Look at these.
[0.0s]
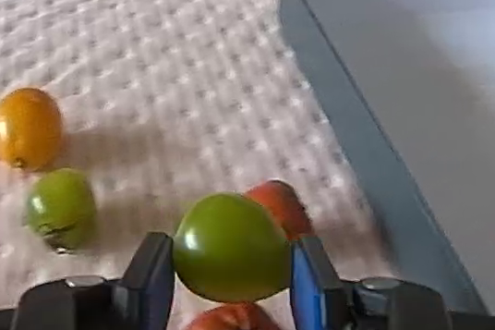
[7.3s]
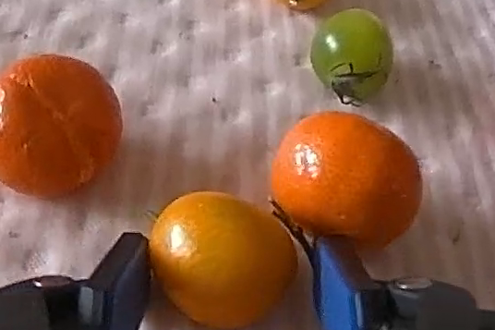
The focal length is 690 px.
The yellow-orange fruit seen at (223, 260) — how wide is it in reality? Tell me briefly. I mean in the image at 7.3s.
To grasp the yellow-orange fruit seen at (223, 260), the gripper must open about 0.035 metres.

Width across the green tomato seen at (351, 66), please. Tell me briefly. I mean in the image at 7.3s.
The green tomato seen at (351, 66) is roughly 0.028 metres across.

